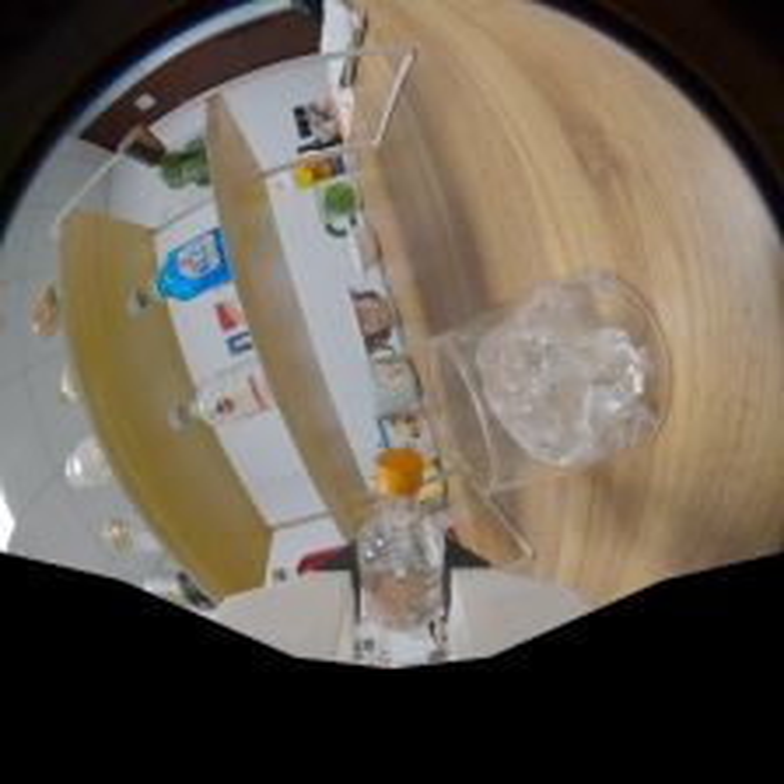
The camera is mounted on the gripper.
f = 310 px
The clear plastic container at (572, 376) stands 0.08m high.
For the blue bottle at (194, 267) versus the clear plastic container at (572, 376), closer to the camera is the clear plastic container.
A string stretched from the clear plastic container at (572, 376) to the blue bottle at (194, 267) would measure 0.20m.
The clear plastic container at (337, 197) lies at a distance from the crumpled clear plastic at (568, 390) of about 0.58m.
